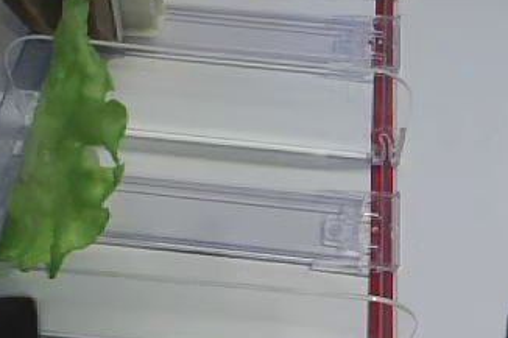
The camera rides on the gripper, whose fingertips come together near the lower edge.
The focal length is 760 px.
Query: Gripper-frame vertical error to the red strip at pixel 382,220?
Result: 7.4cm down
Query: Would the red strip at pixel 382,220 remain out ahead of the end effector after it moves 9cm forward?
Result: yes
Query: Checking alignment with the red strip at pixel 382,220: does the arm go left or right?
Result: right
